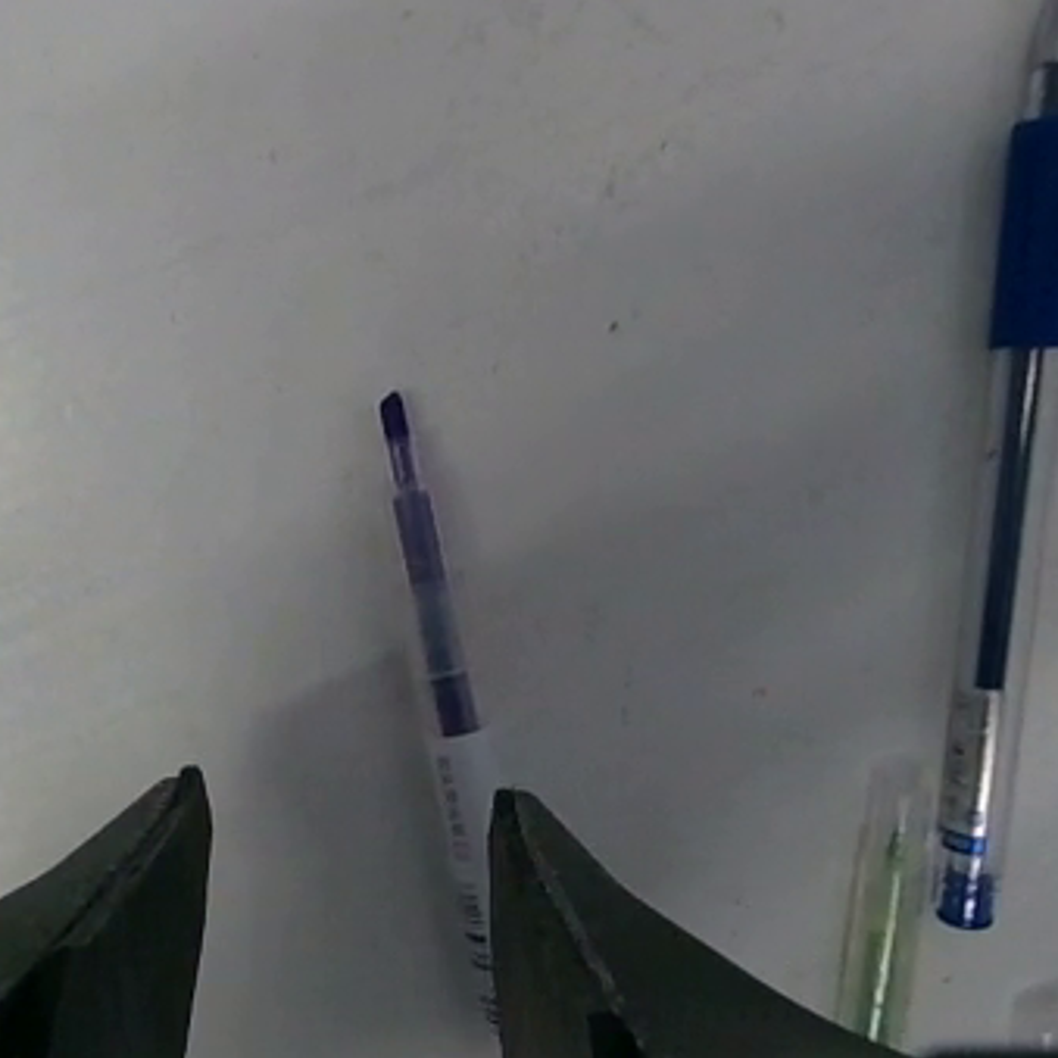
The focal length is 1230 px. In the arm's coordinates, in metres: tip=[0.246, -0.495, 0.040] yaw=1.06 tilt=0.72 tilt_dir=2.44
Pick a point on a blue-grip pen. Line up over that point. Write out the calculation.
Blue-grip pen: pixel (1012, 472)
Where the gripper would land: (330, 763)
Gap right in the picture ≈ 0.094 m
Gap up in the picture ≈ 0.041 m
Picture right, in the arm's axes = (cos(yaw), sin(yaw)) = (cos(1.06), sin(1.06)) = (0.489, 0.872)
Picture up, in the arm's axes = (-sin(yaw), cos(yaw)) = (-0.872, 0.489)
Move = gap right · picture right + gap up · picture up = 0.094 · (0.489, 0.872) + 0.041 · (-0.872, 0.489) = (0.010, 0.102) m
Goal = tip + move = (0.246, -0.495) + (0.010, 0.102) = (0.256, -0.393) m
Length of the move = √(0.010² + 0.102²) = 0.102 m
Lined up already (within 0.02 m)? 0.102 ≥ 0.02, so no
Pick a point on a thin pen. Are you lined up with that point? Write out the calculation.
Thin pen: pixel (429, 582)
Where the gripper would land: (330, 763)
Gap right in the picture ≈ 0.013 m
Gap up in the picture ≈ 0.026 m
Picture right, in the arm's axes = (cos(yaw), sin(yaw)) = (cos(1.06), sin(1.06)) = (0.489, 0.872)
Picture up, in the arm's axes = (-sin(yaw), cos(yaw)) = (-0.872, 0.489)
Move = gap right · picture right + gap up · picture up = 0.013 · (0.489, 0.872) + 0.026 · (-0.872, 0.489) = (-0.016, 0.024) m
Goal = tip + move = (0.246, -0.495) + (-0.016, 0.024) = (0.230, -0.471) m
Length of the move = √((-0.016)² + 0.024²) = 0.029 m
Lined up (within 0.02 m)? 0.029 ≥ 0.02, so no
